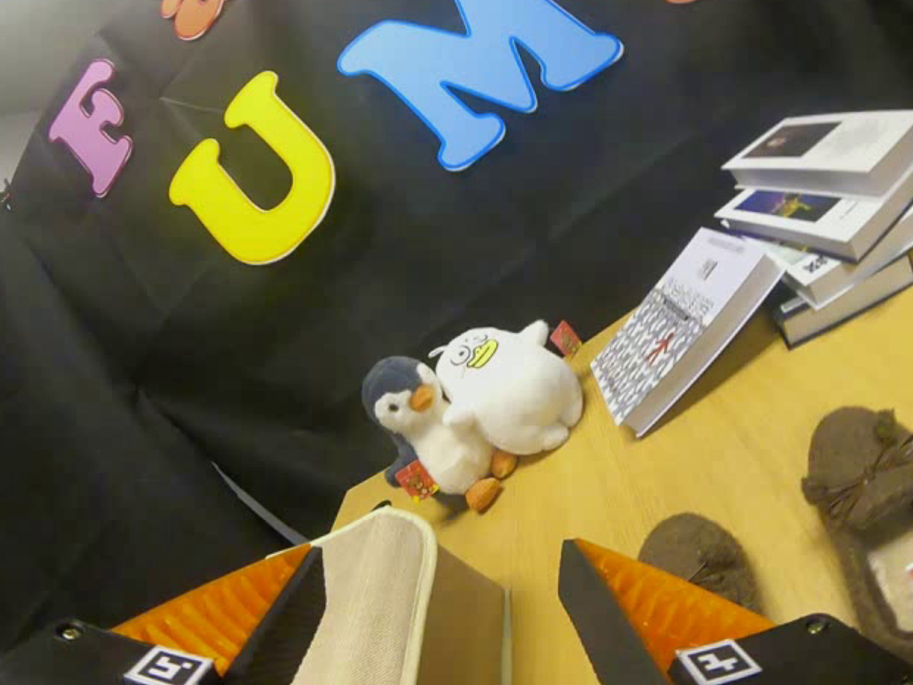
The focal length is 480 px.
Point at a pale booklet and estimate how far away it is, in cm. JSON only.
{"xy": [714, 286], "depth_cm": 45.4}
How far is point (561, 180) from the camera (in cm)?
64.4
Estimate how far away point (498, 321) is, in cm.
77.2
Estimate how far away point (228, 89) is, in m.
0.66
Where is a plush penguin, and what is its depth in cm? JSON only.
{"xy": [407, 404], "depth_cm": 57.8}
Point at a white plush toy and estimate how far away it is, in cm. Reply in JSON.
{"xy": [511, 385], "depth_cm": 56.9}
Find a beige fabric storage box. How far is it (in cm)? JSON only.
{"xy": [433, 669], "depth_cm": 27.3}
